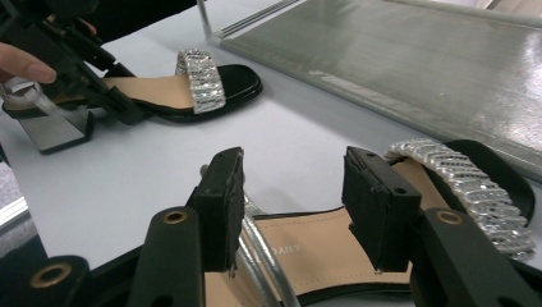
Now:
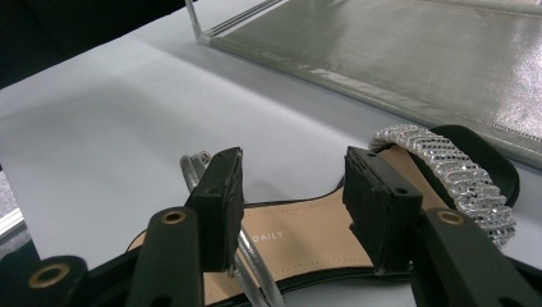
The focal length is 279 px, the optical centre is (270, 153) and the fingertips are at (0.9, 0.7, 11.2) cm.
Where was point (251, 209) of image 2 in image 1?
[266, 220]
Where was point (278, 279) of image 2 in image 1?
[297, 294]
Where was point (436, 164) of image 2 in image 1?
[455, 182]
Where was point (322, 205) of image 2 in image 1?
[337, 218]
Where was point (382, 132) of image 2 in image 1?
[398, 145]
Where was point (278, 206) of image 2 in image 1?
[292, 218]
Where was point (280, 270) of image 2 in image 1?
[298, 285]
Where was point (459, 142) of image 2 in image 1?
[477, 160]
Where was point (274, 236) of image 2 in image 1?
[291, 249]
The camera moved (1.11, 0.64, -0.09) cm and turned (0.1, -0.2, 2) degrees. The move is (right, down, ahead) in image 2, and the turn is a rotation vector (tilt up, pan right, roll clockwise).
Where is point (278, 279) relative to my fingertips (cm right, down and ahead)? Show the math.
In image 1: (297, 294)
Lens distortion: small
Without the rotation = (297, 294) rotated by (-0.1, 0.2, -2) degrees = (303, 294)
Shift in x = 303 - 278 = 25 px
Pixels from centre = 303 - 270 = 33 px
Depth = (focal length * move right - pixels from centre * move ahead) / shift = (279 * 1.11 - 33 * (-0.09)) / 25 = (309.69 - (-2.97)) / 25 = 312.66 / 25 = 12.5 cm
Right of the camera = (x - centre x) * depth / focal length = (278 - 270) * 12.5 / 279 = 0.4 cm
Down from the camera = (y - centre y) * depth / focal length = (279 - 153) * 12.5 / 279 = 5.6 cm
From the fingertips = (right, down, depth) - fingertips = (0.4, 5.6, 12.5) - (0.9, 0.7, 11.2) = (-0.5, 4.9, 1.3) cm
Between the fingers? no
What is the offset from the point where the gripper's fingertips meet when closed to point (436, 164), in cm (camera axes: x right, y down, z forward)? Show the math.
In image 1: (455, 182)
Lens distortion: small
Without the rotation = (455, 182) rotated by (-0.1, 0.2, -2) degrees = (457, 176)
Shift in x = 457 - 436 = 21 px
Pixels from centre = 457 - 270 = 187 px
Depth = (focal length * move right - pixels from centre * move ahead) / shift = (279 * 1.11 - 187 * (-0.09)) / 21 = (309.69 - (-16.83)) / 21 = 326.52 / 21 = 15.5 cm
Right of the camera = (x - centre x) * depth / focal length = (436 - 270) * 15.5 / 279 = 9.2 cm
Down from the camera = (y - centre y) * depth / focal length = (164 - 153) * 15.5 / 279 = 0.6 cm
From the fingertips = (right, down, depth) - fingertips = (9.2, 0.6, 15.5) - (0.9, 0.7, 11.2) = (8.3, -0.1, 4.3) cm
Between the fingers? no
